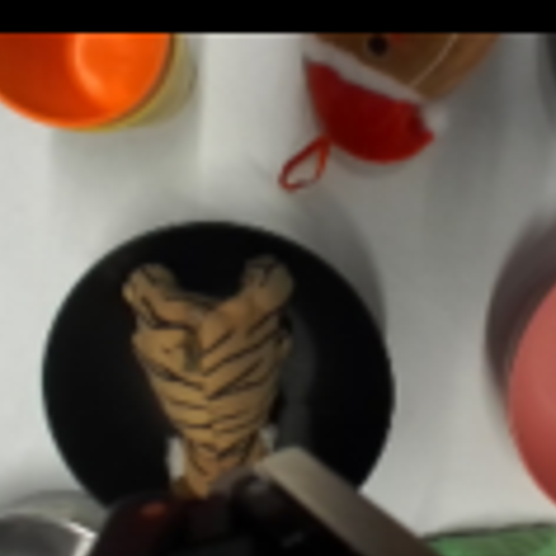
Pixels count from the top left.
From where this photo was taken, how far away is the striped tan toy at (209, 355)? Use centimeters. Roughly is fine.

26

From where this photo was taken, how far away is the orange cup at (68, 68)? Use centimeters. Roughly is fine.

33

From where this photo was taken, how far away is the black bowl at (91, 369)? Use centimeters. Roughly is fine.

33

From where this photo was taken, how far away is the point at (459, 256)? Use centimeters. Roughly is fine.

33

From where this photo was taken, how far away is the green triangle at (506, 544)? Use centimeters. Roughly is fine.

34

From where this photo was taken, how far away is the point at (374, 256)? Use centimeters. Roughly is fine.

34

